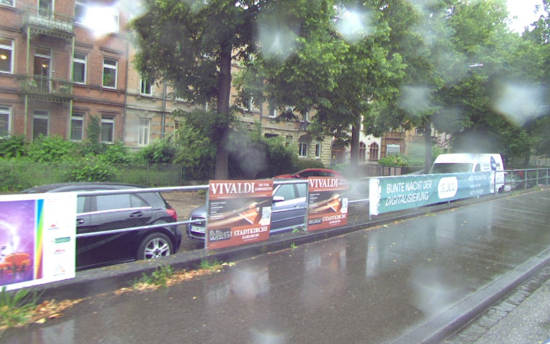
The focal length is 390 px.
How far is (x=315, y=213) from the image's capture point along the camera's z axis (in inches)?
256

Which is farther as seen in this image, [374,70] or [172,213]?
[374,70]

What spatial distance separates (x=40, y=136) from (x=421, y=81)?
2238cm

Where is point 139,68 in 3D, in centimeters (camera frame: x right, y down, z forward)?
(-582, -427, 1626)

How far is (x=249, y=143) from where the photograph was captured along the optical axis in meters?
25.2

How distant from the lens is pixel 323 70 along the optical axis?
36.8 ft

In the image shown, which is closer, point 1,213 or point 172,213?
point 1,213

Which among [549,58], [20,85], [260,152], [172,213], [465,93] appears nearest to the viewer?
[172,213]

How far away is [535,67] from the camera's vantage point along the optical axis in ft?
104

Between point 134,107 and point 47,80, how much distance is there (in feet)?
18.6

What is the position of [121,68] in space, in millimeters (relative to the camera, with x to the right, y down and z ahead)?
(-10429, -6770, 25604)

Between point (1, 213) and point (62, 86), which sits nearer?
point (1, 213)

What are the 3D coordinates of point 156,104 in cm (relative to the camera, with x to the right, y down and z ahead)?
(-866, -469, 2780)

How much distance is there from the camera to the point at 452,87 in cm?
2914

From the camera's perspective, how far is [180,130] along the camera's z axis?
23.2 m

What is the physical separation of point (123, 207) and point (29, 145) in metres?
18.4

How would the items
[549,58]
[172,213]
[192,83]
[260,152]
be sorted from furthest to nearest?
1. [549,58]
2. [260,152]
3. [192,83]
4. [172,213]

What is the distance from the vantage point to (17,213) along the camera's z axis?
10.8ft

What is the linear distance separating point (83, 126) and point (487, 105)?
106 ft

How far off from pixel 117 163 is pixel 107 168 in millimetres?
553

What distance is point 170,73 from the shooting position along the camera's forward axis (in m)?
15.9

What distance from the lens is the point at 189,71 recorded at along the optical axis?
18245 mm

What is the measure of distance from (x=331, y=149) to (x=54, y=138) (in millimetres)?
30347
